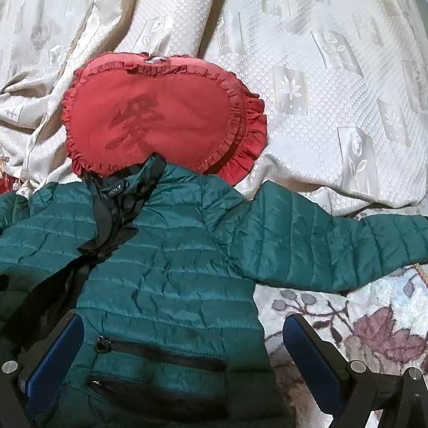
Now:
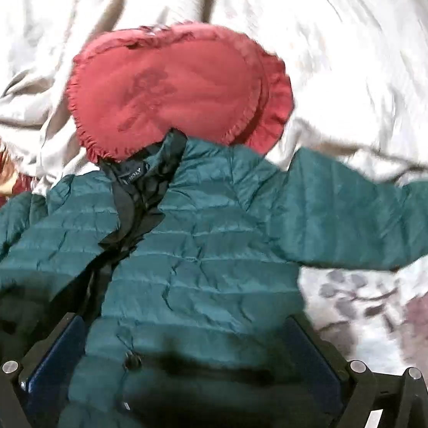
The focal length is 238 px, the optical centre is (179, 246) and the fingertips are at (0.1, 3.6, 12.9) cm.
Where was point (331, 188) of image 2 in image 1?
[290, 218]
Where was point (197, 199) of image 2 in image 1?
[169, 219]
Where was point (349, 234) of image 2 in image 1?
[302, 259]
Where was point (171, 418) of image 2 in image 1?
[138, 395]
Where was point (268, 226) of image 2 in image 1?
[229, 248]
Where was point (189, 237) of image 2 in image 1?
[159, 251]
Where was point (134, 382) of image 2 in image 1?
[104, 362]
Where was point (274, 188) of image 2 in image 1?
[237, 215]
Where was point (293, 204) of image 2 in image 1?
[254, 230]
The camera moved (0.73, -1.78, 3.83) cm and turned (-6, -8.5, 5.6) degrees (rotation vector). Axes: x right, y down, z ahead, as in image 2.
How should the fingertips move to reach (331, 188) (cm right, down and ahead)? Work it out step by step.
Match in image 1: (290, 218)
Lens distortion: too large to triangulate
Depth ≈ 26.2 cm
Right of the camera ≈ 20.3 cm
Down from the camera ≈ -7.7 cm
From the fingertips = (right, down, depth) - fingertips = (20.3, -7.7, 26.2) - (0.1, 3.6, 12.9) = (20.2, -11.3, 13.3) cm
Between the fingers? no
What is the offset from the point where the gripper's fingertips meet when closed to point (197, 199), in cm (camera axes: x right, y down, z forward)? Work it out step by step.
Match in image 1: (169, 219)
Lens distortion: small
With the camera's turn undone = (169, 219) rotated by (6, 8.5, -5.6) degrees = (201, 193)
Shift in y = 193 - 199 = -6 px, too small to triangulate
Depth ≈ 35.4 cm
Right of the camera ≈ 2.7 cm
Down from the camera ≈ -7.2 cm
From the fingertips = (right, down, depth) - fingertips = (2.7, -7.2, 35.4) - (0.1, 3.6, 12.9) = (2.6, -10.8, 22.5) cm
Between the fingers? no
